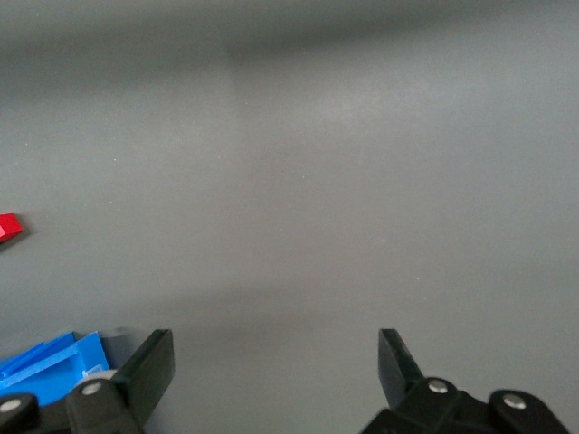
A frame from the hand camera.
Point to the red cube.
[9, 228]
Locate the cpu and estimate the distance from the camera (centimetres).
The camera can't see the cpu from here.
